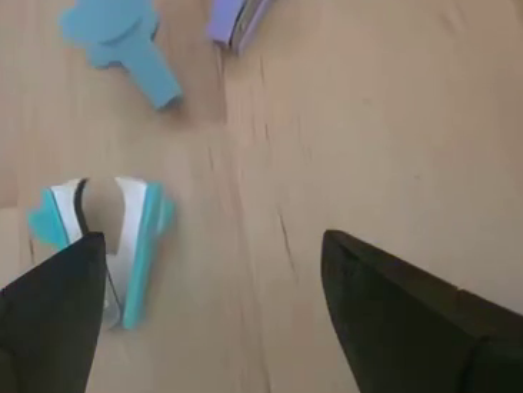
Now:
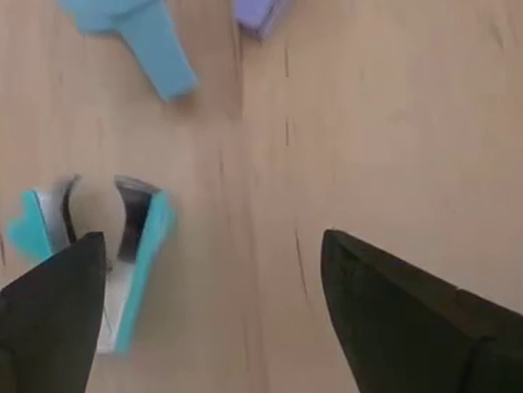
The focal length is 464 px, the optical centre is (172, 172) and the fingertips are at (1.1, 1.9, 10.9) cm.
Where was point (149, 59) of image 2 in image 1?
[138, 75]
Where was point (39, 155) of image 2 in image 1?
[59, 167]
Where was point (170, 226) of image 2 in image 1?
[169, 218]
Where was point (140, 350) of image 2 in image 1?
[147, 328]
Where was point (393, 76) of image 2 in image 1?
[358, 71]
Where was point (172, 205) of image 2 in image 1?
[170, 199]
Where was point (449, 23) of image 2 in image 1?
[405, 21]
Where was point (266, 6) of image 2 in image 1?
[233, 22]
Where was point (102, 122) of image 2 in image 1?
[108, 135]
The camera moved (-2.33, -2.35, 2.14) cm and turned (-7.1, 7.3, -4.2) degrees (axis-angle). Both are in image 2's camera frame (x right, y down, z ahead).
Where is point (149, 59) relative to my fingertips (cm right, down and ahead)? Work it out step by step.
Same point in image 1: (138, 75)
Lens distortion: small
Corrected for the turn = (138, 75) rotated by (7.1, -7.3, 4.2) degrees = (85, 6)
Disparity in x = 85 - 149 = -64 px
Pixels from centre = 85 - 172 = -87 px
Depth = (focal length * move right - pixels from centre * move ahead) / disparity = (464 * (-2.33) - (-87) * 2.14) / (-64) = (-1081.12 - (-186.18)) / (-64) = -894.94 / (-64) = 14.0 cm
Right of the camera = (x - centre x) * depth / focal length = (149 - 172) * 14.0 / 464 = -0.7 cm
Down from the camera = (y - centre y) * depth / focal length = (59 - 172) * 14.0 / 464 = -3.4 cm
Offset = (right, down, depth) - fingertips = (-0.7, -3.4, 14.0) - (1.1, 1.9, 10.9) = (-1.8, -5.3, 3.1) cm
Would closing now pinch that exact spot? no
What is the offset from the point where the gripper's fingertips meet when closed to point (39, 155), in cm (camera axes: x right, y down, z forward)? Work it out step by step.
Same point in image 1: (59, 167)
Lens distortion: small
Corrected for the turn = (59, 167) rotated by (7.1, -7.3, 4.2) degrees = (-5, 97)
Disparity in y = 97 - 155 = -58 px
Pixels from centre = 97 - 172 = -75 px
Depth = (focal length * move down - pixels from centre * move ahead) / disparity = (464 * (-2.35) - (-75) * 2.14) / (-58) = (-1090.4 - (-160.5)) / (-58) = -929.9 / (-58) = 16.0 cm
Right of the camera = (x - centre x) * depth / focal length = (39 - 172) * 16.0 / 464 = -4.6 cm
Down from the camera = (y - centre y) * depth / focal length = (155 - 172) * 16.0 / 464 = -0.6 cm
Offset = (right, down, depth) - fingertips = (-4.6, -0.6, 16.0) - (1.1, 1.9, 10.9) = (-5.7, -2.5, 5.1) cm
Would closing now pinch that exact spot? no
